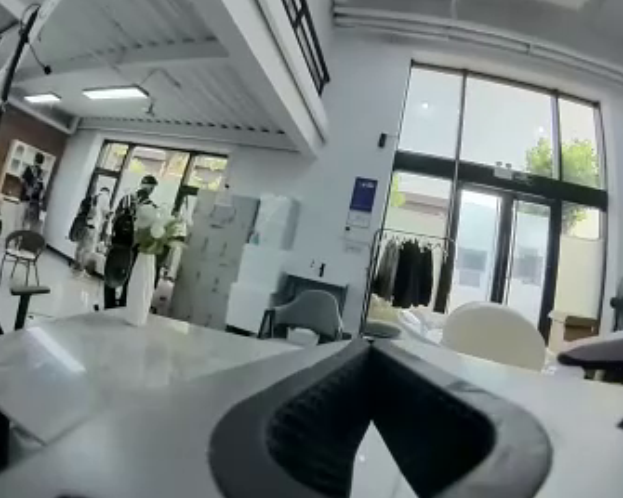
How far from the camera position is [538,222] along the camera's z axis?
3320 mm

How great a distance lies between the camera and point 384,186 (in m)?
3.64

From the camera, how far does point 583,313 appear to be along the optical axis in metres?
3.05

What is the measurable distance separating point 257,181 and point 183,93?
5.169 feet

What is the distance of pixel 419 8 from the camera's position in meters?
3.45

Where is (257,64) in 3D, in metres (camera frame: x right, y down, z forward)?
(-0.478, -1.432, 1.957)

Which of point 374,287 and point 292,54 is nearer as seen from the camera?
point 292,54

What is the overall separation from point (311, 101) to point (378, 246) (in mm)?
2007

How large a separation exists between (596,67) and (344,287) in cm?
542.6

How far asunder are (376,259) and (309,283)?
2.988 feet

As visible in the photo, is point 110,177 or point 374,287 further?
point 110,177

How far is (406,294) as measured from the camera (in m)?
3.17

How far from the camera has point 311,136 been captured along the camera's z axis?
342.9cm

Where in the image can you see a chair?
[490, 335]

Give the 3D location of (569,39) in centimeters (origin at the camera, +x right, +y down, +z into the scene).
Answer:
(422.1, -345.1, 266.1)

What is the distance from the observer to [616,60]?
241.0cm

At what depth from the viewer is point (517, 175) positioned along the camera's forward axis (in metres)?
3.35

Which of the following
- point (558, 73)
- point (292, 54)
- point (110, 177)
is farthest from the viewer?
point (110, 177)
